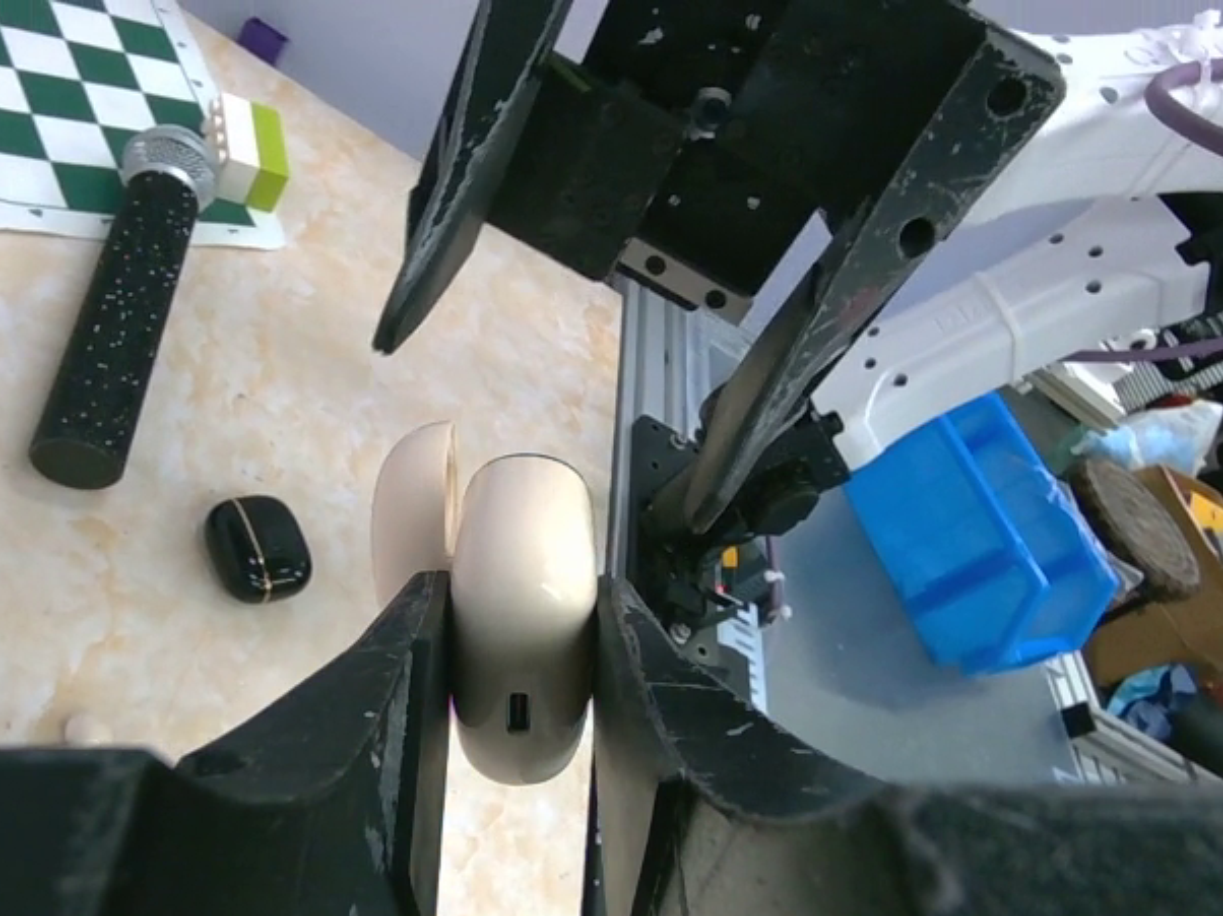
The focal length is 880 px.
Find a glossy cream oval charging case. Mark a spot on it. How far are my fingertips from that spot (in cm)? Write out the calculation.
Where the fingertips would meet: pixel (517, 602), depth ≈ 14.9 cm
Glossy cream oval charging case: pixel (525, 569), depth ≈ 12.4 cm
Ahead = object depth − fingertip depth = 12.4 − 14.9 = -2.5 cm
Right of the fingertips ≈ 0.1 cm
Down from the fingertips ≈ -0.8 cm
Distance = √(ahead² + right² + down²) = √((-2.5)² + 0.1² + (-0.8)²) = 2.6 cm
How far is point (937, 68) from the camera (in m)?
0.194
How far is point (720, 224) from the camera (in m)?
0.242
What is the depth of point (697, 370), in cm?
76.8
